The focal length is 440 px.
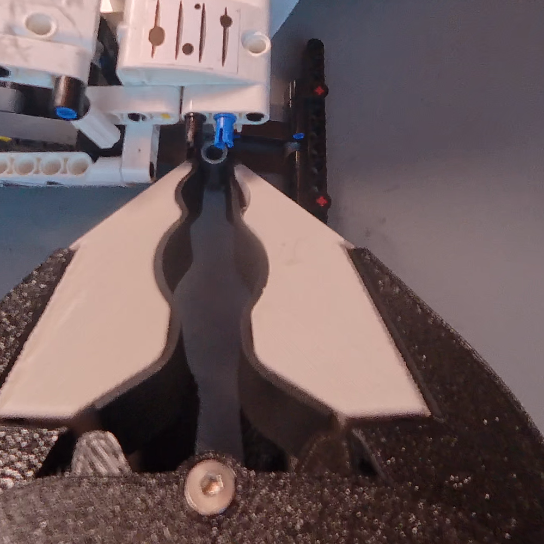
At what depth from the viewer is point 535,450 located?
0.227ft

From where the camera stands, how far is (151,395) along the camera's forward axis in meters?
0.071

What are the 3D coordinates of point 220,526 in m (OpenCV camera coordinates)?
(-0.007, 0.028, 0.054)

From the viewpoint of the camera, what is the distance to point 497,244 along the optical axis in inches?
7.79

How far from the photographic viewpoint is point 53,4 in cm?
8.9

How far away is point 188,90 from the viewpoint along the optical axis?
0.108 meters

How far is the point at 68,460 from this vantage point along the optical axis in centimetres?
6.2

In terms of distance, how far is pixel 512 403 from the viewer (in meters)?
0.074

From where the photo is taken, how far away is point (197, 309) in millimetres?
168

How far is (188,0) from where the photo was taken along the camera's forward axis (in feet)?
0.342
